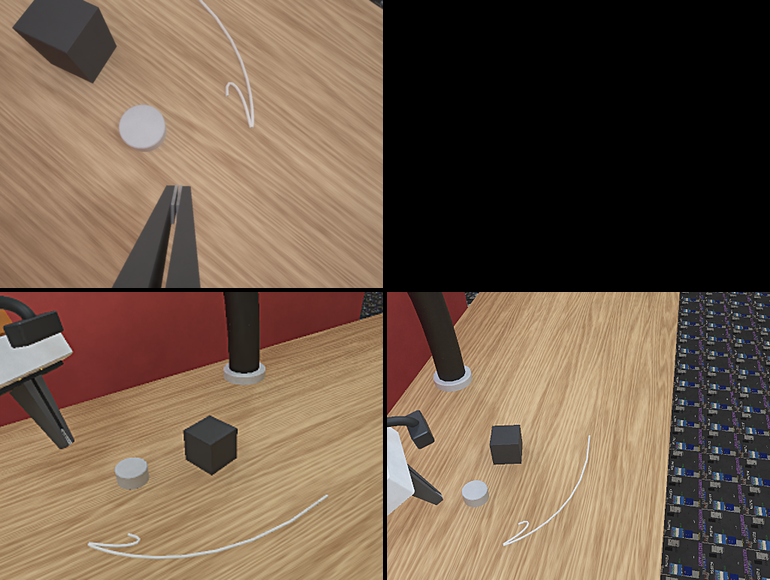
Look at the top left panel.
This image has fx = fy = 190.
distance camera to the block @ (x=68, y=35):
0.17m
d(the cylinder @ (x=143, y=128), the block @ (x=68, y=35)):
0.10m
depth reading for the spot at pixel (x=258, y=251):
0.20m
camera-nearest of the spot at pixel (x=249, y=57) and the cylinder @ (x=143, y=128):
the cylinder @ (x=143, y=128)
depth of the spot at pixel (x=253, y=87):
0.24m
